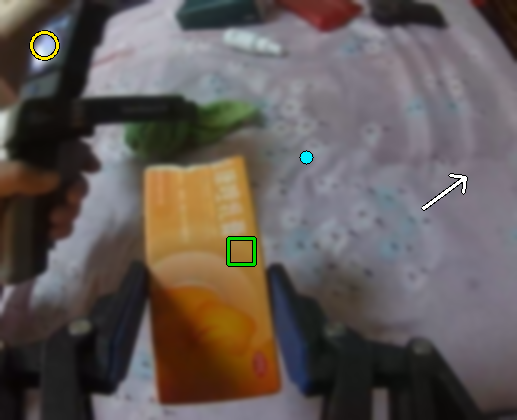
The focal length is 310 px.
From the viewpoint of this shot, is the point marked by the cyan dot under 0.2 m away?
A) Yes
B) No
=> B
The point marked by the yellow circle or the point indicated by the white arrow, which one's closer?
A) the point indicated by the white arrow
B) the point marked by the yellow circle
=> B
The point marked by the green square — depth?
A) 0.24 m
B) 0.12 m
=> B
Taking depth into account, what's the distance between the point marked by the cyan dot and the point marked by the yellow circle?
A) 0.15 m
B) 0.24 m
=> B
